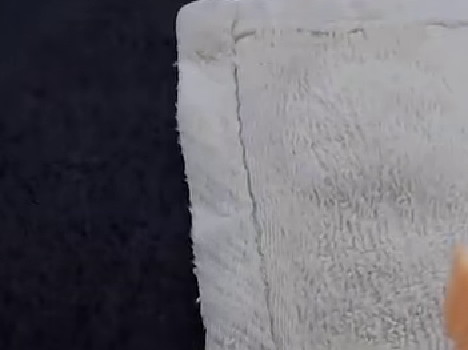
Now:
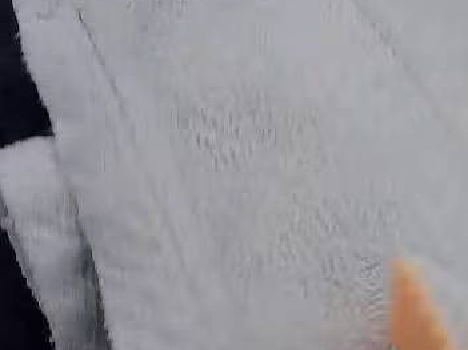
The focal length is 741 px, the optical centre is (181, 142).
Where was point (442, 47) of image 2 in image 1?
out of view
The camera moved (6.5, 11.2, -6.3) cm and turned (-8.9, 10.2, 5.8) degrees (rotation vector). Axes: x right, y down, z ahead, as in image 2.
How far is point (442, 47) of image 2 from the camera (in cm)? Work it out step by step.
Match in image 1: out of view, so can't triangulate
Depth ≈ 15.5 cm
